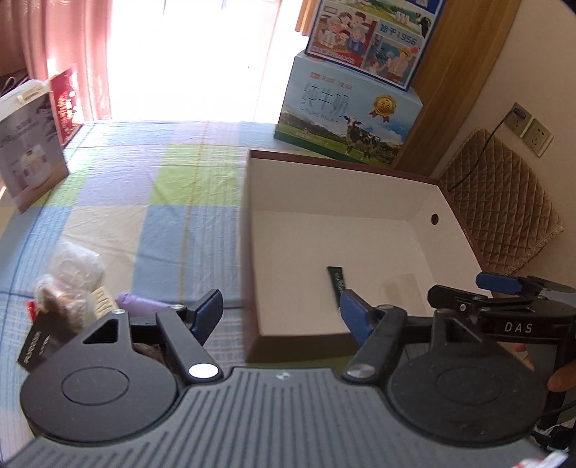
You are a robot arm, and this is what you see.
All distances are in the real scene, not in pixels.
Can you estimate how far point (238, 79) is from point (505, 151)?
About 58.3 in
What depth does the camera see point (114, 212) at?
About 14.7 in
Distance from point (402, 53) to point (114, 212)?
About 23.7 in
